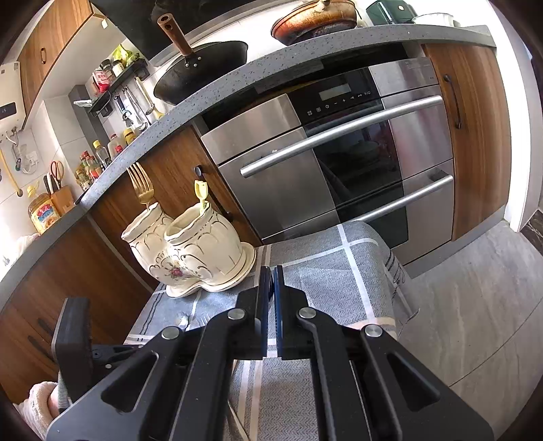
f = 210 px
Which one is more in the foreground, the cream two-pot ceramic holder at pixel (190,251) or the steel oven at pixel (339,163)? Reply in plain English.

In the depth comparison of the cream two-pot ceramic holder at pixel (190,251) and the steel oven at pixel (339,163), the closer one is the cream two-pot ceramic holder.

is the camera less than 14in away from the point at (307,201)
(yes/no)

No

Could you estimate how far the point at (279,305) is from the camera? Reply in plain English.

The depth of the point at (279,305) is 3.4in.

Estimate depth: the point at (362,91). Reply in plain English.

The camera is separated from the point at (362,91) by 13.5in.

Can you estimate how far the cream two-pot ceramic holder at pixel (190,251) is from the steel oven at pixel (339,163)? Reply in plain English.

The real-world distance between the steel oven at pixel (339,163) and the cream two-pot ceramic holder at pixel (190,251) is approximately 13.9in.

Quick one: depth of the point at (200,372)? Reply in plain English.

The camera sees the point at (200,372) at a depth of 1.9in.

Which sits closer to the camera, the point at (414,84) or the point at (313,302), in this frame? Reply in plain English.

Of the point at (414,84) and the point at (313,302), the shallower in depth is the point at (313,302).

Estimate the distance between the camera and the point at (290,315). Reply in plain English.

Along the camera's viewing axis, the point at (290,315) is 3.2in out.

